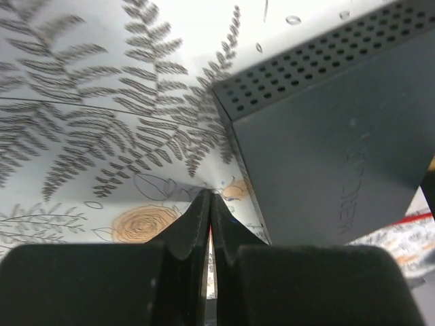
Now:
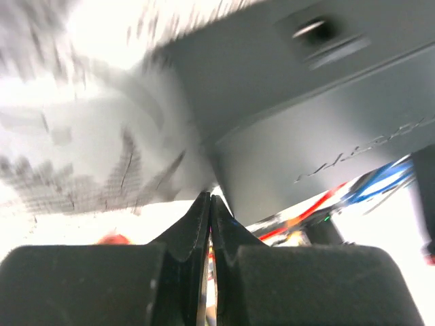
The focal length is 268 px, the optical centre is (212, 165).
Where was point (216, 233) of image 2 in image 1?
on the gripper
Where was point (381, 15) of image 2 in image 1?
out of view
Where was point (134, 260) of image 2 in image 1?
on the gripper
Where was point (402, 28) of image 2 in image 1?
out of view
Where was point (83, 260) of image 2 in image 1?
on the gripper
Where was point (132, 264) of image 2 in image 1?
on the gripper
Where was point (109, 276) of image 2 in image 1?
on the gripper
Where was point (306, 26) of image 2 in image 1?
out of view
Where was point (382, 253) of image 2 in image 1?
on the gripper
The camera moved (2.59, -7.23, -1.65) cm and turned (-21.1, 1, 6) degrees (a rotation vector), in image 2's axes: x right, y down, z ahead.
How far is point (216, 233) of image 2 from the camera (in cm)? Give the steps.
Same point in image 1: it moves with the camera, so can't triangulate
Depth ≈ 8.7 cm
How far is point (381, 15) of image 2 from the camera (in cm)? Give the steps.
Same point in image 1: out of view, so can't triangulate
Depth ≈ 6.6 cm
